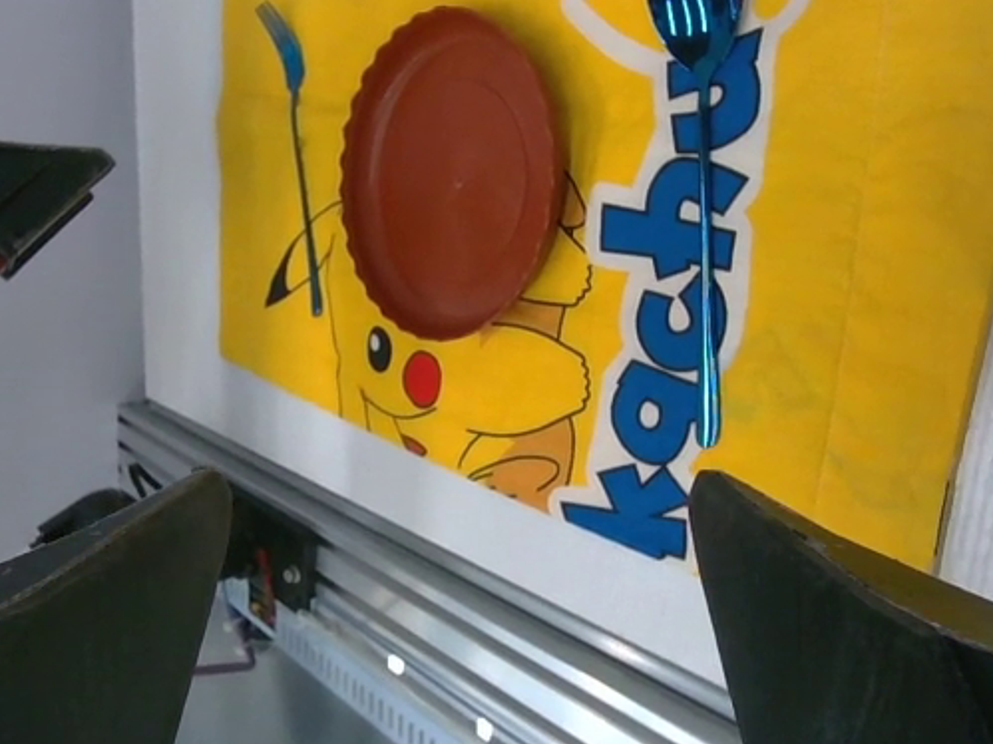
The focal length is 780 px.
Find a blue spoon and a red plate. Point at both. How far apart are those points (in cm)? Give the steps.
Blue spoon: pixel (707, 231), depth ≈ 32.5 cm
Red plate: pixel (454, 172), depth ≈ 42.9 cm
Difference across the image ≈ 12.0 cm
Depth difference = 42.9 − 32.5 = 10.4 cm
Total distance = √(difference across the image² + depth difference²) = √(12.0² + 10.4²) = 15.9 cm
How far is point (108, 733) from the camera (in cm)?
9.9
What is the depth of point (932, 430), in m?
0.271
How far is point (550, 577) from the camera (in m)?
0.417
